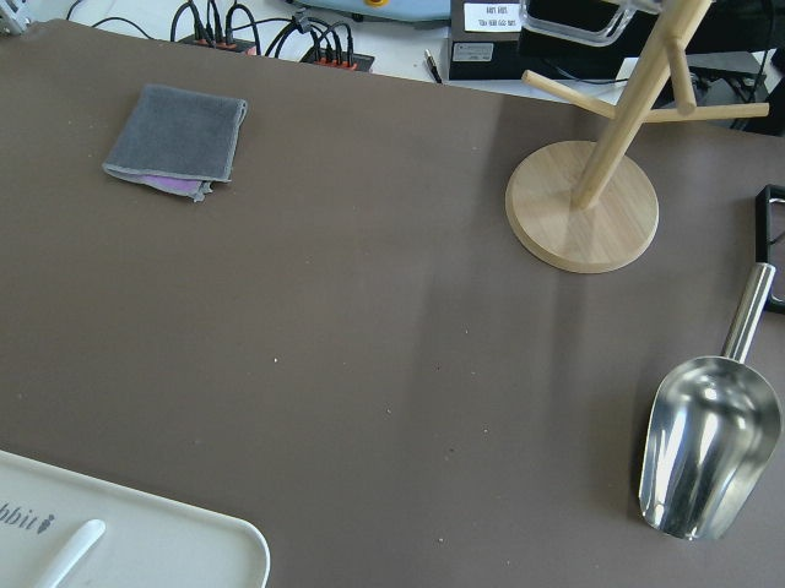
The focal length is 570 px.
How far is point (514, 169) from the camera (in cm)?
59.5
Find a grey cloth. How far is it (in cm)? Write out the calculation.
Pixel: (176, 143)
Opposite edges: (124, 126), (233, 154)
Span in pixels = sqrt((233 - 124)**2 + (154 - 126)**2) = 113 px
Actual span ~ 12.6 cm
Distance from the camera = focal length * actual span / span in pixels = 570 * 12.6 / 113 = 63.6 cm
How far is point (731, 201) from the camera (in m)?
0.571
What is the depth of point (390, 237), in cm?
56.7
